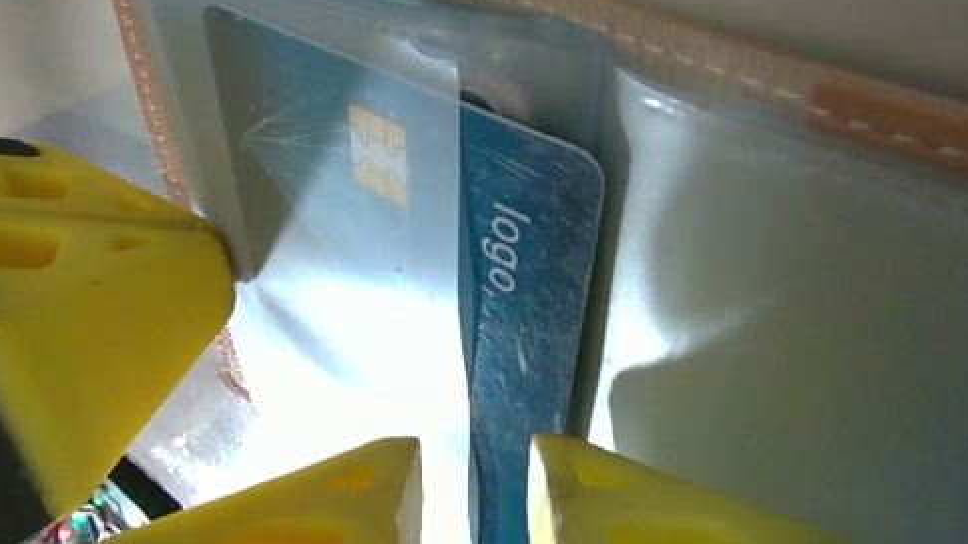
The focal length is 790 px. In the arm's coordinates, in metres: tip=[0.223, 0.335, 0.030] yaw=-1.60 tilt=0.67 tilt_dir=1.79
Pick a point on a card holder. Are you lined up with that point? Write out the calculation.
Card holder: at (849, 313)
Spot straight below the gripper: (527, 419)
Offset right in the image ≈ 0.030 m
Offset up in the image ≈ 0.033 m
Image right, in the arm's axes = (cos(yaw), sin(yaw)) = (cos(-1.60), sin(-1.60)) = (-0.029, -1.000)
Image up, in the arm's axes = (-sin(yaw), cos(yaw)) = (1.000, -0.029)
Move = offset right × image right + offset up × image up = 0.030 × (-0.029, -1.000) + 0.033 × (1.000, -0.029) = (0.032, -0.031) m
Goal = tip + move = (0.223, 0.335) + (0.032, -0.031) = (0.255, 0.304) m
Length of the move = √(0.032² + (-0.031)²) = 0.045 m
Lined up (within 0.02 m)? 0.045 ≥ 0.02, so no
